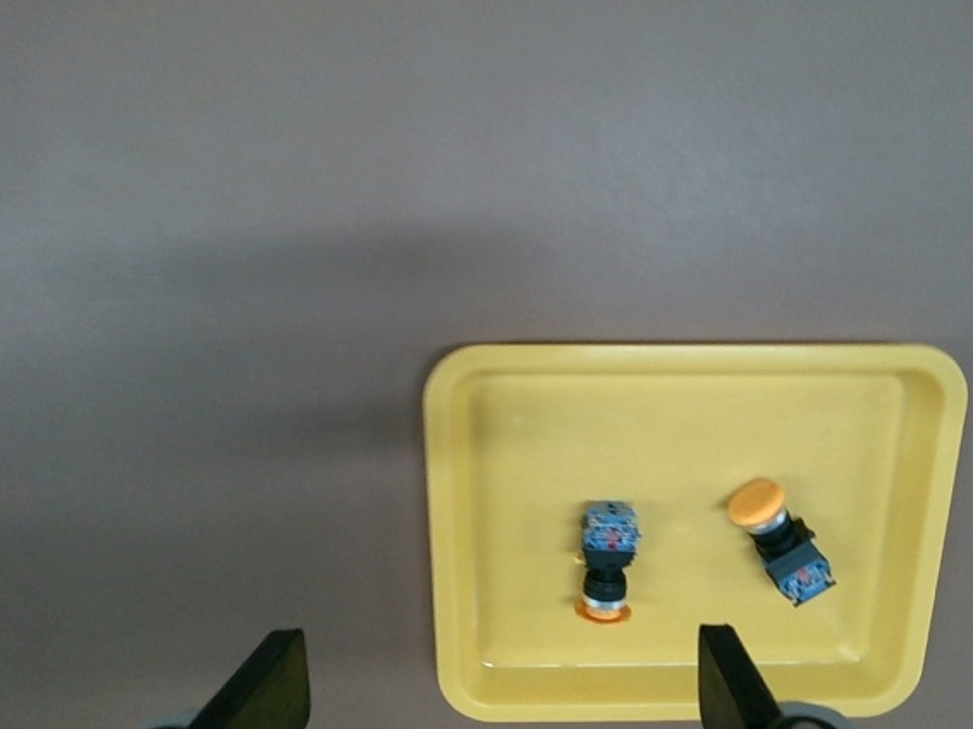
- The yellow button at column 755, row 504 never gets reached by a sideways scan starting at the image centre if the scan goes which way, left or right?
- left
- If you rescaled a life-size picture of the yellow button at column 755, row 504 to the real size of the yellow tray at column 540, row 432, would it get bigger?
- yes
- Two boxes are each made to snugly fit one item, the yellow button at column 755, row 504 or the yellow tray at column 540, row 432. Which box is made for the yellow tray at column 540, row 432, the smaller box or the bigger box?
- the bigger box
- If the yellow button at column 755, row 504 were pushed to the left in the image, would it end up nearer the photo's centre?
- yes
